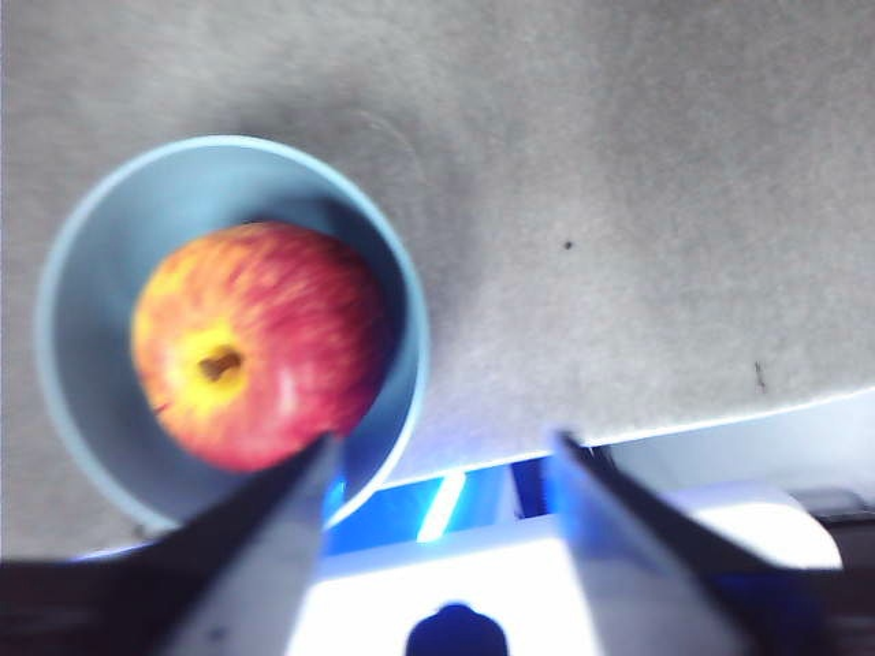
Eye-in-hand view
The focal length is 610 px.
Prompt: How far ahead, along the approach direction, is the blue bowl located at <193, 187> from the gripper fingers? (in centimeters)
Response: 8.8 cm

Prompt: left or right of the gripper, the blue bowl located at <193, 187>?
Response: left

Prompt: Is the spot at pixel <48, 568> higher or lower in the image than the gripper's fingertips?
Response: lower

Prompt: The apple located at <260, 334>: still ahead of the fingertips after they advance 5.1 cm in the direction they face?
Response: no

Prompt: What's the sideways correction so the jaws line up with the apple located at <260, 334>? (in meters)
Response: left: 0.051 m

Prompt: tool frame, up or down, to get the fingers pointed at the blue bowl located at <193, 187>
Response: up

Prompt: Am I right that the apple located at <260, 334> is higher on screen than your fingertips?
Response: yes

